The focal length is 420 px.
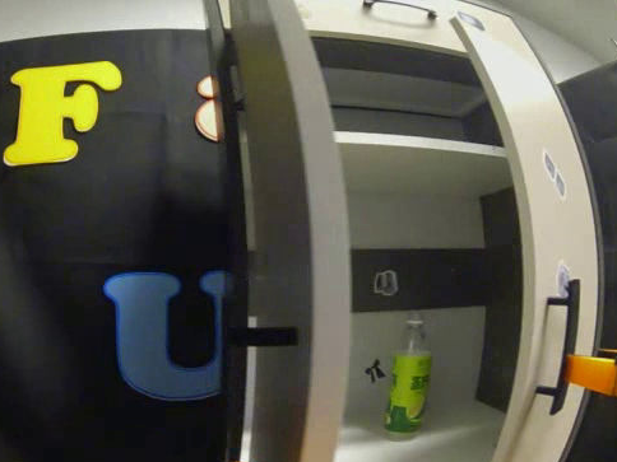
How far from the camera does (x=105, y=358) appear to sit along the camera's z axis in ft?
2.376

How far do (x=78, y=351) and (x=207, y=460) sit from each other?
406 mm

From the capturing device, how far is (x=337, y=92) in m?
0.685

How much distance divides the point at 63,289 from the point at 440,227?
2.595ft

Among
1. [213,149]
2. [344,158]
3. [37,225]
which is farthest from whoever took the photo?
[213,149]

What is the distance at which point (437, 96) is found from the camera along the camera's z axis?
2.279ft

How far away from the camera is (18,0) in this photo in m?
0.873

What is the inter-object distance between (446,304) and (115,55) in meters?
1.019

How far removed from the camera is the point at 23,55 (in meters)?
0.814

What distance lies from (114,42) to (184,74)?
0.231 metres

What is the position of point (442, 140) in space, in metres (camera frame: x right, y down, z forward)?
(0.200, -0.141, 0.543)

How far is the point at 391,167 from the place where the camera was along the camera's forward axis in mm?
609

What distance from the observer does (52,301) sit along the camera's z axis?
0.703m

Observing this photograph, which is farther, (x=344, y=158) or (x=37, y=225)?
(x=37, y=225)

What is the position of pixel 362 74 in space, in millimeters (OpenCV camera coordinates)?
(112, -278, 619)

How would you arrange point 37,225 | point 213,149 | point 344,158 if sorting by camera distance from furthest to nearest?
1. point 213,149
2. point 37,225
3. point 344,158

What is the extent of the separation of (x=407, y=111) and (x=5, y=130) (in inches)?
35.02

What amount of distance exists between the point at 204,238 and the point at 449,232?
520 mm

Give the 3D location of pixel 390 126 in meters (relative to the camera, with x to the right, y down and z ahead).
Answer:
(0.177, -0.226, 0.774)

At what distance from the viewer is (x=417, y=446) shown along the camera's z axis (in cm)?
53.6

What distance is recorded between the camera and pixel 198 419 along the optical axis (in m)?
0.769

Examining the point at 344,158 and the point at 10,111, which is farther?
the point at 10,111
